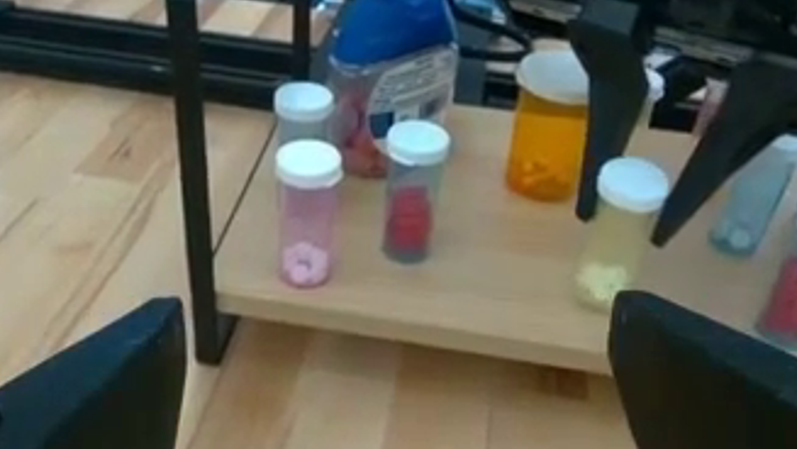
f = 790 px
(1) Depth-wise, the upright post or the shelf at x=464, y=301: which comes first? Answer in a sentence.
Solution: In this photo, of the upright post and the shelf, the one closer to the camera is the upright post.
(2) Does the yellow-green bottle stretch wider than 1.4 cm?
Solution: Yes
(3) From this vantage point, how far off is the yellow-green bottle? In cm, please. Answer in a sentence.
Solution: The yellow-green bottle sits 33.0 cm from the camera.
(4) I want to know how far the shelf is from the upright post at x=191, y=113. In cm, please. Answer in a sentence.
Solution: Measured in 3D, the distance from the shelf to the upright post is 14.4 cm.
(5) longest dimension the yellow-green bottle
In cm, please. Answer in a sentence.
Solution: The object referred to as the yellow-green bottle is roughly 6.8 cm long.
